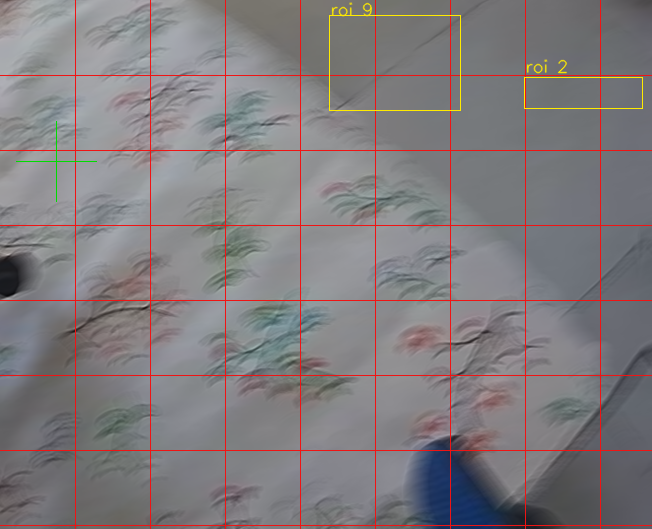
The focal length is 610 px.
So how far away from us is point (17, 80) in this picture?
338mm
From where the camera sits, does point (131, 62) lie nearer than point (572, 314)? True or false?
true
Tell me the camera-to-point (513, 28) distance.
604mm
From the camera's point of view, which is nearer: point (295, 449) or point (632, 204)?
point (295, 449)
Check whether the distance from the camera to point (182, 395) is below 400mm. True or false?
true
